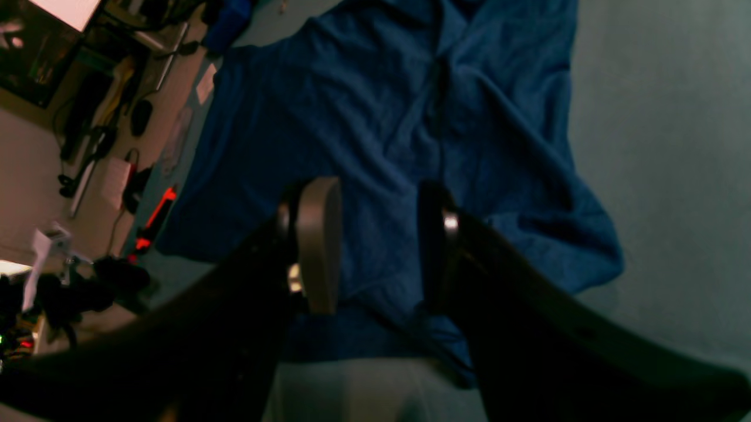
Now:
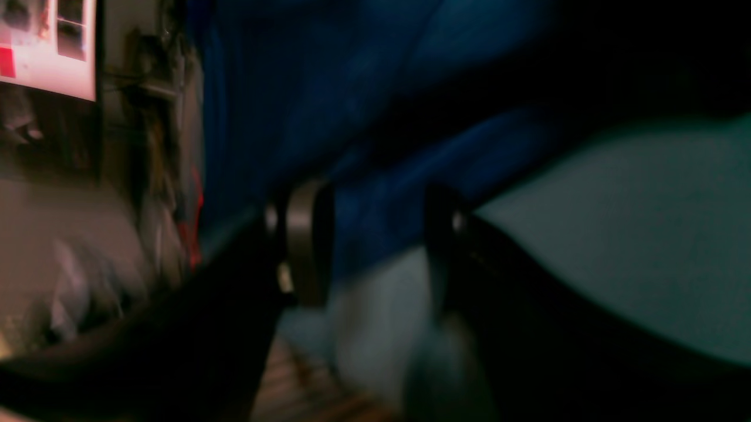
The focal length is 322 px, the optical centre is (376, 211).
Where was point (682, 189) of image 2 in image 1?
[431, 393]
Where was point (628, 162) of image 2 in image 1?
[420, 372]
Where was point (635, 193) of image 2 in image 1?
[418, 386]
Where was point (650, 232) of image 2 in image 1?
[418, 405]
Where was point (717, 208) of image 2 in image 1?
[438, 407]
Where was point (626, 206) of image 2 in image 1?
[414, 390]
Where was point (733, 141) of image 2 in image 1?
[449, 385]
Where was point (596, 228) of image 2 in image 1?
[403, 394]
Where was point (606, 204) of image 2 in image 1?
[409, 385]
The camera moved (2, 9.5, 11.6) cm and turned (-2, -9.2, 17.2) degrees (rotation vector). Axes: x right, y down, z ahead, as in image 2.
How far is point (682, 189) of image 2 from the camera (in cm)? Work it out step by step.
Match in image 1: (431, 393)
Lens distortion: small
With the camera's turn undone = (431, 393) rotated by (2, 9.2, -17.2) degrees = (537, 355)
Disparity in y = 355 − 189 = 166 px
Pixels from centre = 355 − 211 = 144 px
Depth = (focal length × move down − pixels from centre × move ahead) ÷ disparity = (322 × 9.5 − 144 × 11.6) ÷ 166 = (3059 − 1670.4) ÷ 166 = 1388.6 ÷ 166 = 8.4 cm
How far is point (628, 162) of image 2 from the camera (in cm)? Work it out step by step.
Match in image 1: (420, 372)
Lens distortion: small
With the camera's turn undone = (420, 372) rotated by (2, 9.2, -17.2) degrees = (519, 337)
Disparity in y = 337 − 162 = 175 px
Pixels from centre = 337 − 211 = 126 px
Depth = (focal length × move down − pixels from centre × move ahead) ÷ disparity = (322 × 9.5 − 126 × 11.6) ÷ 175 = (3059 − 1461.6) ÷ 175 = 1597.4 ÷ 175 = 9.1 cm
